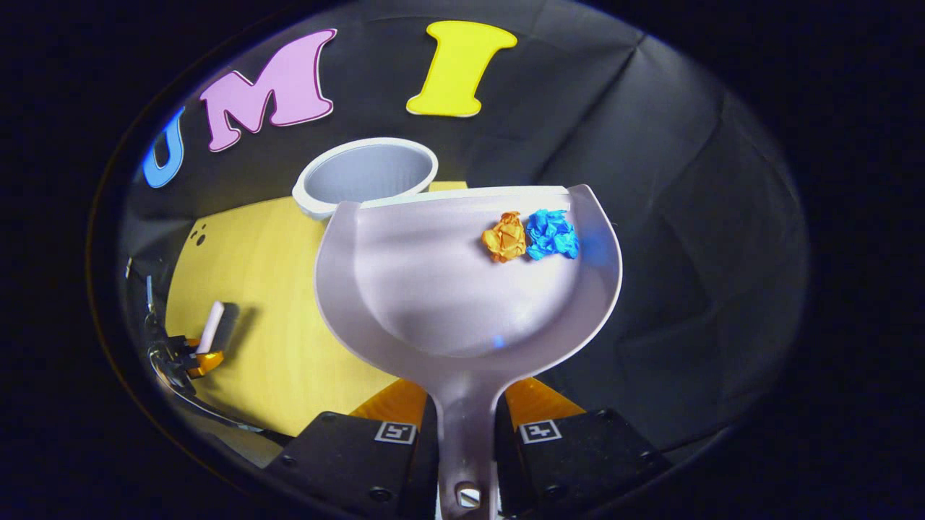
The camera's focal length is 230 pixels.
Tell me if the orange paper wad at (506, 237) would slide into a 2 inches opening without touching the sides. yep
how far away is the dustpan at (457, 320) from the camera in this shot
Give it in inches. Roughly is fine. Say it as you would aloud. six inches
what depth is the orange paper wad at (506, 237) at
Give it in inches. Roughly is fine. Say it as you would aloud. six inches
